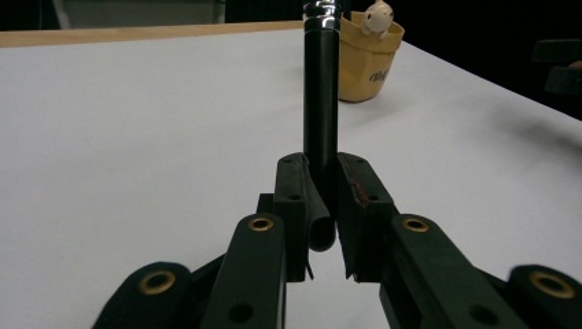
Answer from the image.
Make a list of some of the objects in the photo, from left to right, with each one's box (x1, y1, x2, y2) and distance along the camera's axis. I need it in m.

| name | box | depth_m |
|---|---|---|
| yellow fabric pot | [338, 11, 405, 101] | 0.305 |
| small pink figurine | [360, 0, 394, 40] | 0.272 |

